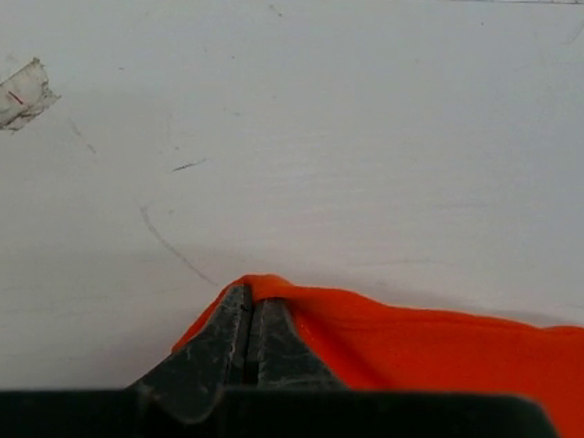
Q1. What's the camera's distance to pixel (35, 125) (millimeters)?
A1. Pixel (35, 125) sits about 206 millimeters away.

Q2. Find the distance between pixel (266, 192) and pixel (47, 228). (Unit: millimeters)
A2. Roughly 81 millimeters in a straight line.

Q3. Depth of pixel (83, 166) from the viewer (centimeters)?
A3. 20.3 centimeters.

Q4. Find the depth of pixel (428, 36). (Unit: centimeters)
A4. Estimated at 25.0 centimeters.

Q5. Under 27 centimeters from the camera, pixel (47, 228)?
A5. yes

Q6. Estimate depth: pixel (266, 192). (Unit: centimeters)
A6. 21.1 centimeters, roughly.

